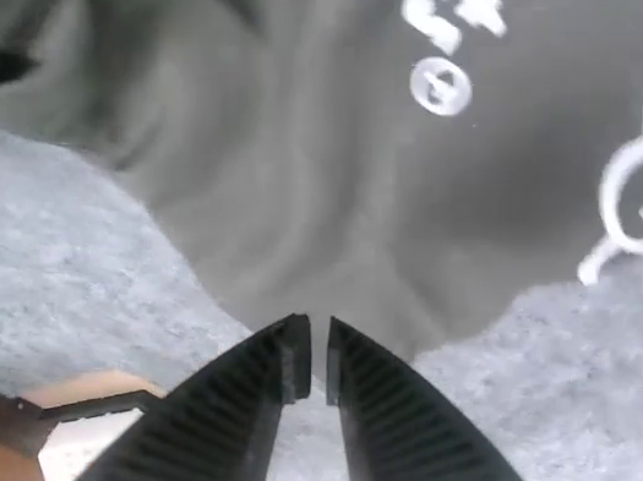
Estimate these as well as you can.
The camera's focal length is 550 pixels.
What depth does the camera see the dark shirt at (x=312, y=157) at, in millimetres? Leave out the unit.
170

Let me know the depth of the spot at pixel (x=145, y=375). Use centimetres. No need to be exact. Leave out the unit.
24

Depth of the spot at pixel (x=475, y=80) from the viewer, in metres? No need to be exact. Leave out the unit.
0.15

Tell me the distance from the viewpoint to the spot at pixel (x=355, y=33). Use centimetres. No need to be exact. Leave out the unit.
15

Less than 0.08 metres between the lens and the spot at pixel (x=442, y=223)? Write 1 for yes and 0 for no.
0

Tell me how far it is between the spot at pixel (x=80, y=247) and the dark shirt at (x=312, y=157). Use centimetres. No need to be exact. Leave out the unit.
10

